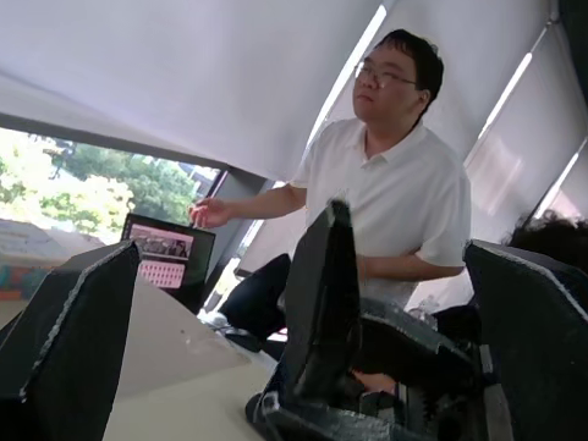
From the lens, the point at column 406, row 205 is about 114.4 centimetres away.
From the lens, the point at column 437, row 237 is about 113.9 centimetres away.
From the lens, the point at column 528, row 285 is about 8.4 centimetres away.
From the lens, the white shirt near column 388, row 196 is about 115.2 centimetres away.
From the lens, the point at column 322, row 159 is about 129.6 centimetres away.
